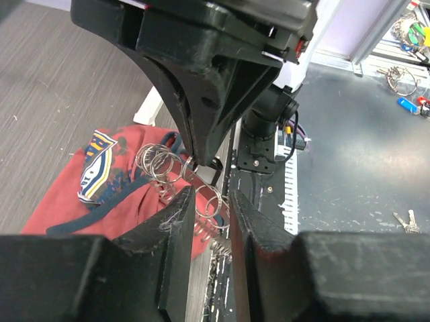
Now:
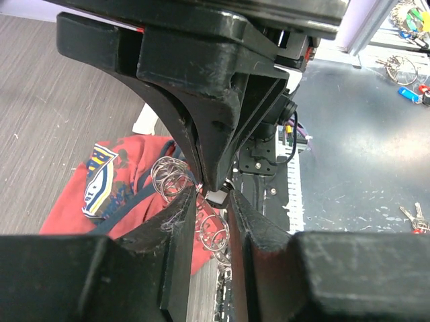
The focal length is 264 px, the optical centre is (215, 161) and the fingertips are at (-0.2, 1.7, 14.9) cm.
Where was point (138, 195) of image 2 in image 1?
[134, 183]
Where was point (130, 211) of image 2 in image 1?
[126, 198]
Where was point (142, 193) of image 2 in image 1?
[139, 181]
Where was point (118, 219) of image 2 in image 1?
[113, 205]
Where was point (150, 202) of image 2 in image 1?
[146, 191]
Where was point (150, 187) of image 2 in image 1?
[147, 176]
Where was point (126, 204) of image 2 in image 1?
[122, 191]
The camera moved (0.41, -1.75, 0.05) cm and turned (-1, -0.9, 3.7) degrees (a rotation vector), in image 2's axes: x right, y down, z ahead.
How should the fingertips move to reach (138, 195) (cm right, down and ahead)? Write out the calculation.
Same point in image 1: (134, 183)
Lens distortion: small
With the camera's turn undone = (134, 183) rotated by (1, 0.9, -3.7) degrees = (140, 183)
Disparity in y = 183 - 195 = -12 px
Pixels from centre = 183 - 161 = 22 px
Depth = (focal length × move down - pixels from centre × move ahead) / disparity = (264 × (-1.75) - 22 × 0.05) / (-12) = (-462 - 1.1) / (-12) = -463.1 / (-12) = 38.6 cm
Right of the camera = (x - centre x) × depth / focal length = (138 - 215) × 38.6 / 264 = -11.3 cm
Down from the camera = (y - centre y) × depth / focal length = (195 - 161) × 38.6 / 264 = 5.0 cm
From the fingertips = (right, down, depth) - fingertips = (-11.3, 5.0, 38.6) - (-0.2, 1.7, 14.9) = (-11.1, 3.3, 23.7) cm
Between the fingers? no
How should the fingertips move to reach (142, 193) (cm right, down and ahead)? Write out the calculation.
Same point in image 1: (139, 181)
Lens distortion: small
With the camera's turn undone = (139, 181) rotated by (1, 0.9, -3.7) degrees = (145, 181)
Disparity in y = 181 - 193 = -12 px
Pixels from centre = 181 - 161 = 20 px
Depth = (focal length × move down - pixels from centre × move ahead) / disparity = (264 × (-1.75) - 20 × 0.05) / (-12) = (-462 - 1) / (-12) = -463 / (-12) = 38.6 cm
Right of the camera = (x - centre x) × depth / focal length = (142 - 215) × 38.6 / 264 = -10.7 cm
Down from the camera = (y - centre y) × depth / focal length = (193 - 161) × 38.6 / 264 = 4.7 cm
From the fingertips = (right, down, depth) - fingertips = (-10.7, 4.7, 38.6) - (-0.2, 1.7, 14.9) = (-10.5, 3.0, 23.7) cm
Between the fingers? no
